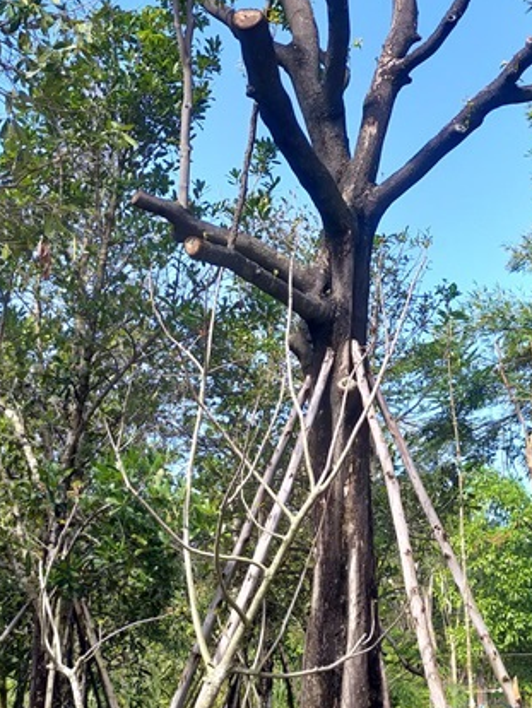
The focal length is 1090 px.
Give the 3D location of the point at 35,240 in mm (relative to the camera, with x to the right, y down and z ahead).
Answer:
(-960, -478, 4595)

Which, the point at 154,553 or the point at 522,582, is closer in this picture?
the point at 154,553

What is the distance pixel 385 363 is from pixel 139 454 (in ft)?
7.32

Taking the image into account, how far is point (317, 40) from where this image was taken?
17.4 feet

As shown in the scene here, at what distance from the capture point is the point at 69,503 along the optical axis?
4845 mm

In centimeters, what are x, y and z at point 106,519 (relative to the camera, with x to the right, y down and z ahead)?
(-71, 74, 510)

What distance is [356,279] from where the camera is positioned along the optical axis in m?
4.73

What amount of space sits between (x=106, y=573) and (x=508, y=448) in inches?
200

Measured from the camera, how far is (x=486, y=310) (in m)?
9.73

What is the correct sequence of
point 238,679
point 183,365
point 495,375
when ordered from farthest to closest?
point 495,375 → point 238,679 → point 183,365

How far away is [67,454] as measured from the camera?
5000 mm

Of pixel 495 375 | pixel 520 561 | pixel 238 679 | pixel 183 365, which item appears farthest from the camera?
pixel 520 561

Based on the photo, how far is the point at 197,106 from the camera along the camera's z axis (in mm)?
5878

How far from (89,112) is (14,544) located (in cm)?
191

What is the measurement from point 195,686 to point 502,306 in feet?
14.3

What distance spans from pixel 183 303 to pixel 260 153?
1115 mm

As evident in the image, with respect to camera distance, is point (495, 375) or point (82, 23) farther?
point (495, 375)

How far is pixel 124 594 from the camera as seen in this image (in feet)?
17.5

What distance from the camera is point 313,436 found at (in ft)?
15.0

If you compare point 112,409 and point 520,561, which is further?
point 520,561

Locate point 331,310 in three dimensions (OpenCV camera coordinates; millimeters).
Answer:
(275, -185, 4594)

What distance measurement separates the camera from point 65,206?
473 cm

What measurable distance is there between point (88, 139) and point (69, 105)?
0.17 metres
